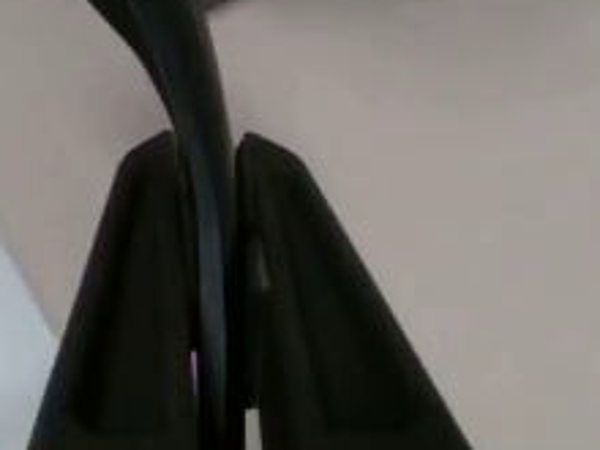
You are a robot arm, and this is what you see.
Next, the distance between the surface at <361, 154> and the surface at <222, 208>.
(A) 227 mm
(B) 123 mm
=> (B) 123 mm
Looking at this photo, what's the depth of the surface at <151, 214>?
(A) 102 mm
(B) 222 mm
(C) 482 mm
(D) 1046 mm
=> (A) 102 mm
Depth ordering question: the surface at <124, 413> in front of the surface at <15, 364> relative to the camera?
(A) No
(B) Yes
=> (B) Yes
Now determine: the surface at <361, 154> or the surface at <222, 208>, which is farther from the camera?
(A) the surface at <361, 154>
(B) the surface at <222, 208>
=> (A) the surface at <361, 154>
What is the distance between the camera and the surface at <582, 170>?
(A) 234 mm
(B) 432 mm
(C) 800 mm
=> (A) 234 mm
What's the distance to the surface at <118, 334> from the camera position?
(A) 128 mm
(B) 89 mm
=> (B) 89 mm
